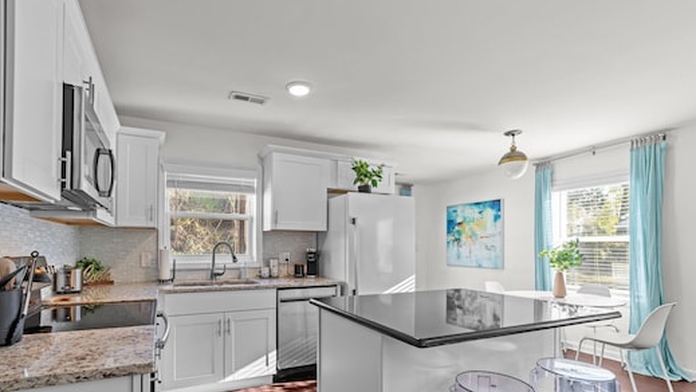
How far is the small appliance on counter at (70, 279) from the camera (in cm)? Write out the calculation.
Edge pixels: (53, 279), (82, 279)
Physical size ≈ 20.9 cm
Apparent size = 82 - 53 = 29 px
Focal length ≈ 360 px
Distance from the camera = focal length × physical size / apparent size = 360 × 20.9 / 29 = 259.4 cm
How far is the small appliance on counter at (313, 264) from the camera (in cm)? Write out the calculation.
Edge pixels: (312, 248), (312, 277)
Physical size ≈ 32.0 cm
Apparent size = 277 - 248 = 29 px
Distance from the camera = focal length × physical size / apparent size = 360 × 32.0 / 29 = 397.2 cm
